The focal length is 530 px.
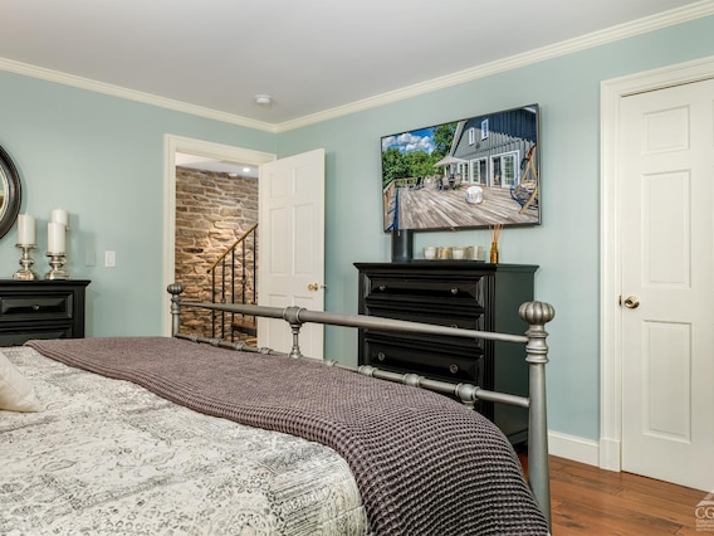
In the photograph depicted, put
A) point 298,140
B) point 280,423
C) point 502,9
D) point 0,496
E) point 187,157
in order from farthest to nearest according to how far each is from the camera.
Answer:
1. point 187,157
2. point 298,140
3. point 502,9
4. point 280,423
5. point 0,496

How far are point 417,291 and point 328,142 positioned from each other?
184 centimetres

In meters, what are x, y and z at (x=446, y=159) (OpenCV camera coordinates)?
(0.60, -0.73, 3.58)

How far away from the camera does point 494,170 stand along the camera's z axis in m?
3.32

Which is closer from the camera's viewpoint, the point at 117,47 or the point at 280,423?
the point at 280,423

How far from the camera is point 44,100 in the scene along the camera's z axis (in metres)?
3.53

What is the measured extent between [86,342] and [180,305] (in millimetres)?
590

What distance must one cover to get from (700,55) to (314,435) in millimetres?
2817

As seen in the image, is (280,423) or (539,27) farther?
(539,27)

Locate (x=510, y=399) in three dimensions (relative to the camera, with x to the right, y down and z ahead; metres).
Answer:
(0.40, 0.35, 1.41)

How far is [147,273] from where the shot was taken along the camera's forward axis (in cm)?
404

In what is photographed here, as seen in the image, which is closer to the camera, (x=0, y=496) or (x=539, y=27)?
(x=0, y=496)

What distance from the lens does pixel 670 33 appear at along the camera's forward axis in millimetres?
2792

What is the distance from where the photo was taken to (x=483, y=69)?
3.47 metres

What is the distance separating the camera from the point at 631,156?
2.90 metres

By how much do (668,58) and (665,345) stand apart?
1.48 metres

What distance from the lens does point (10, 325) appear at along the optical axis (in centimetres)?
305

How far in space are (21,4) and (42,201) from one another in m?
1.30

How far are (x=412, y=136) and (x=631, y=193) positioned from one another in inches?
59.0

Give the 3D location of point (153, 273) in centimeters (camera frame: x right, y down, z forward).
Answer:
(-158, 4, 407)

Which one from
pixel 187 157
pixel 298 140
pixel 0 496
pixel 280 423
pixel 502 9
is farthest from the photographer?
pixel 187 157

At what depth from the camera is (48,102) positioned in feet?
11.6

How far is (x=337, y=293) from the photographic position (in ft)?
14.3
